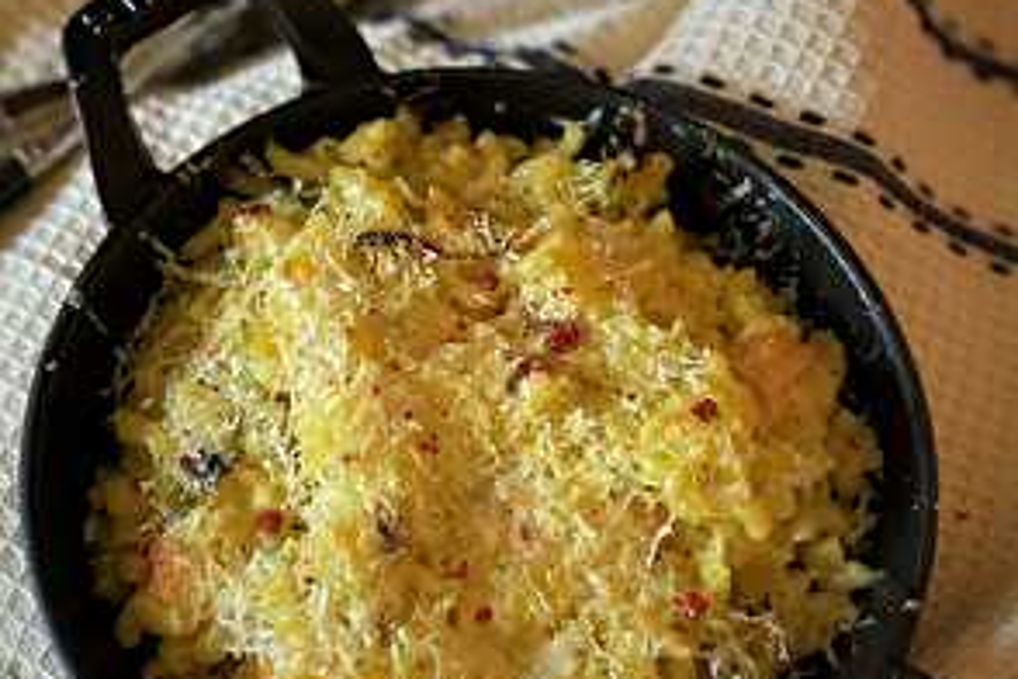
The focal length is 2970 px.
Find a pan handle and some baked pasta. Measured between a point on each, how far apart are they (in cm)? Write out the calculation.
Pan handle: pixel (171, 5), depth ≈ 62.6 cm
Baked pasta: pixel (476, 493), depth ≈ 59.5 cm
Offset in the image plane ≈ 11.8 cm
Depth offset = 62.6 - 59.5 = 3.1 cm
Straight-line distance = √(offset in the image plane² + depth offset²) = √(11.8² + 3.1²) = 12.2 cm
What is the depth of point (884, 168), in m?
0.671
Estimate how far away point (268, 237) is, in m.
0.619
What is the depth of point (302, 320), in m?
0.603
